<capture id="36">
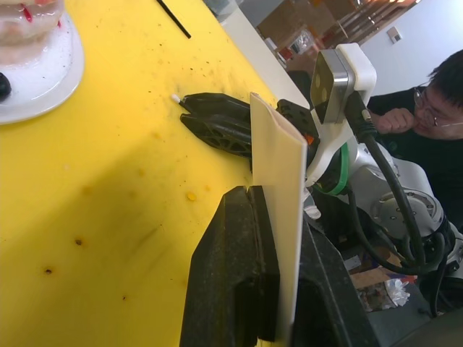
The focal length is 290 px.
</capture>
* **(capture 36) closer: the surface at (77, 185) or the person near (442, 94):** the surface at (77, 185)
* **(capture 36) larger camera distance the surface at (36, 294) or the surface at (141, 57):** the surface at (141, 57)
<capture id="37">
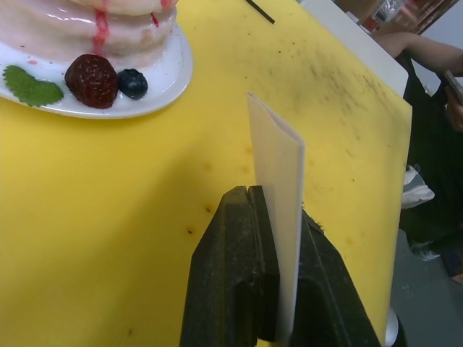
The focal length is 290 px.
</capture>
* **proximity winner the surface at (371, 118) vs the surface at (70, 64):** the surface at (70, 64)
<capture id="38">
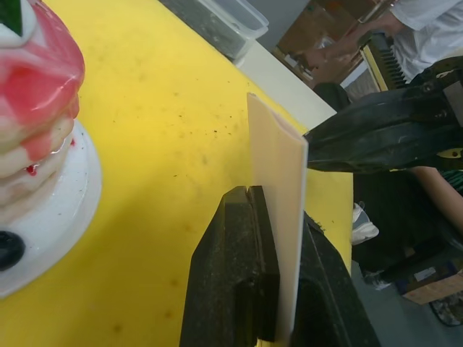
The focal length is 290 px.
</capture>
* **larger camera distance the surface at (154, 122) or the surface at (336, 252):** the surface at (154, 122)
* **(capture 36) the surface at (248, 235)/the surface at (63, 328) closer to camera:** the surface at (248, 235)
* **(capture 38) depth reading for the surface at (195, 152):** 20.5 centimetres
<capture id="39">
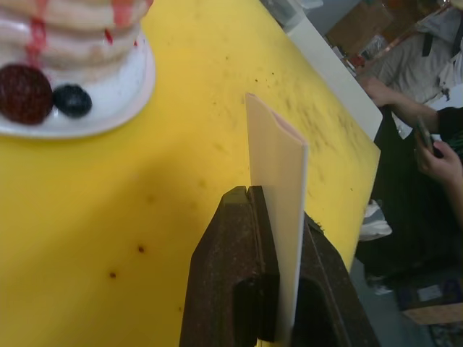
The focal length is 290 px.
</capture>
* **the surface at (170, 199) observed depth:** 13.2 centimetres
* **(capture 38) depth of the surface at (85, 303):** 10.8 centimetres
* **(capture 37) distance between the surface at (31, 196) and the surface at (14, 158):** 1.6 centimetres
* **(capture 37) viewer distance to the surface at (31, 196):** 9.6 centimetres
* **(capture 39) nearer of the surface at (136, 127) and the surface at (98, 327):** the surface at (98, 327)
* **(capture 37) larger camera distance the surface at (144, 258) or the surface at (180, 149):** the surface at (180, 149)
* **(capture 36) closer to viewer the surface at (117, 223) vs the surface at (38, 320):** the surface at (38, 320)
